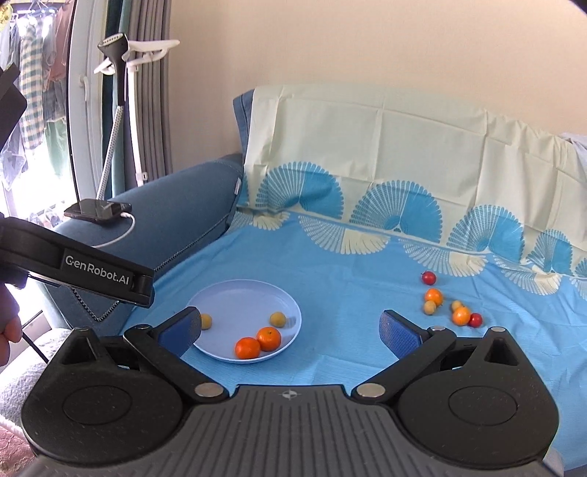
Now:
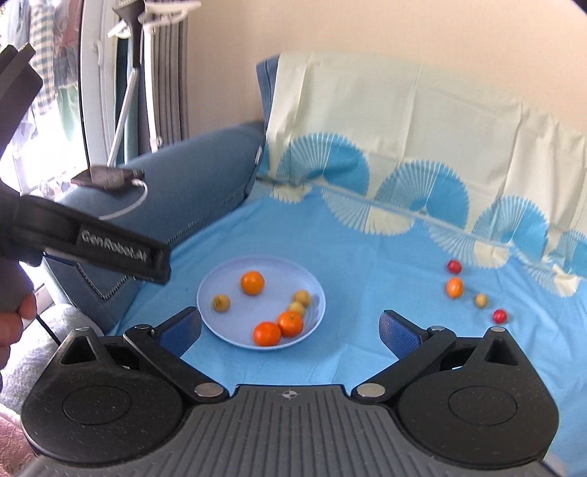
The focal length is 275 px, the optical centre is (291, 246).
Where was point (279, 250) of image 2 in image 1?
[258, 274]
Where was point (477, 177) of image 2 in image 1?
[447, 190]
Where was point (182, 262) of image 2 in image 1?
[169, 289]
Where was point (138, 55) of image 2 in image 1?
[122, 93]
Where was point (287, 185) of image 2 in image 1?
[265, 213]
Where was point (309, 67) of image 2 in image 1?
[281, 100]
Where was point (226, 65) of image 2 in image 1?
[206, 100]
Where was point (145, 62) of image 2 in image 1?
[129, 99]
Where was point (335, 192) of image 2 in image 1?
[312, 217]
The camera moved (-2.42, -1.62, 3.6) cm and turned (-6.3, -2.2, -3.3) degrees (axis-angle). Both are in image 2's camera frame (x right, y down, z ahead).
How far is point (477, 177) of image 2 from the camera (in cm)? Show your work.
Match in image 1: (447, 190)
Lens distortion: too large to triangulate
Depth ≈ 59.7 cm
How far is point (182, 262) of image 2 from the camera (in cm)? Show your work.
Match in image 1: (169, 289)
Lens distortion: too large to triangulate
Depth ≈ 48.9 cm
